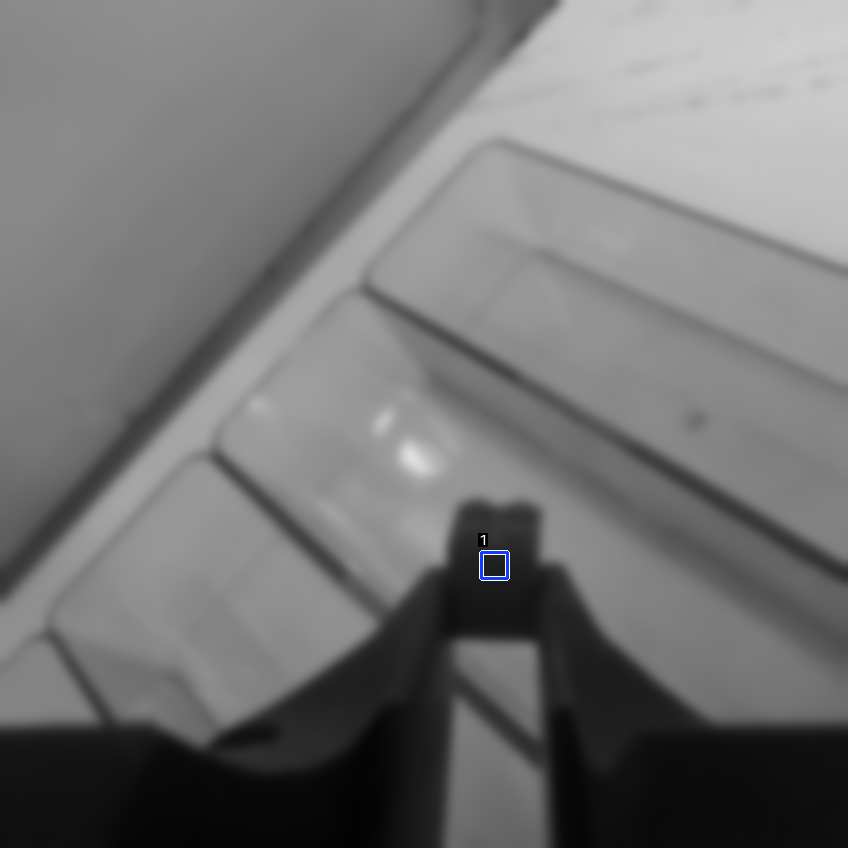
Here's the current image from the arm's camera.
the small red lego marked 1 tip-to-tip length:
2.5 cm
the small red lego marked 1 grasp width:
1.6 cm
